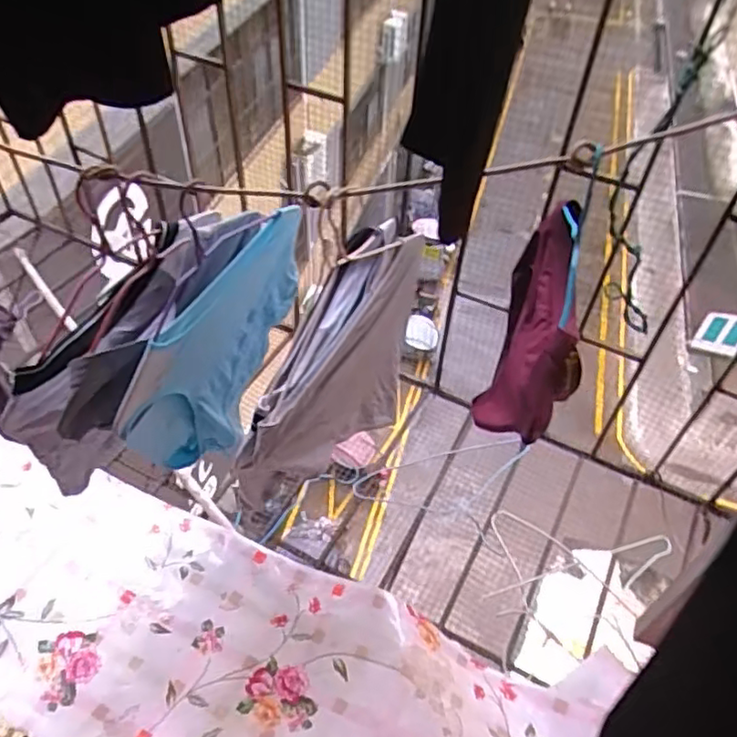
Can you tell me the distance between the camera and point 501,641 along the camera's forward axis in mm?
982

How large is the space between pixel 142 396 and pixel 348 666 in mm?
474

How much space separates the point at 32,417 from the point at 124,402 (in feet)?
0.384

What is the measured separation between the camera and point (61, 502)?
106.4 centimetres

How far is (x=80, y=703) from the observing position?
0.872 meters

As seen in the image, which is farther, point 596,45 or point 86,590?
point 86,590

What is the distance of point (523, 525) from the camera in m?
1.110

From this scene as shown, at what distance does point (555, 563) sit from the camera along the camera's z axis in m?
1.051

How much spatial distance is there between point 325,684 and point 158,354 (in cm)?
51.3

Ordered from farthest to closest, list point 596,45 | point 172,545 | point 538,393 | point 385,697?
point 172,545 > point 385,697 > point 596,45 > point 538,393

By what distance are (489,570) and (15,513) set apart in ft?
2.590

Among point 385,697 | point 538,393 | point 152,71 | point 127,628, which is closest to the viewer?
point 152,71

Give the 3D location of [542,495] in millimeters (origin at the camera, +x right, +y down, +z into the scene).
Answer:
(314, 230, 1144)

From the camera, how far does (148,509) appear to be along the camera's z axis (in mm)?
1079

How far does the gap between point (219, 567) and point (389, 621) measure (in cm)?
29.1

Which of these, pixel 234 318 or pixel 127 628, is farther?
pixel 127 628

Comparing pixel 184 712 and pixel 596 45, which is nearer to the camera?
pixel 596 45

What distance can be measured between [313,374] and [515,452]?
56.1 centimetres

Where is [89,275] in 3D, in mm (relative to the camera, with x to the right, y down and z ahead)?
(-584, -194, 1327)

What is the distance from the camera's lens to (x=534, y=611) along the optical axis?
1006 millimetres

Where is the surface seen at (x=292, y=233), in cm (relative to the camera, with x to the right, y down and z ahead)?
(-10.2, -18.1, 84.5)

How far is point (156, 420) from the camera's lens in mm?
763

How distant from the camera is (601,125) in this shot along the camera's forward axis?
837 mm
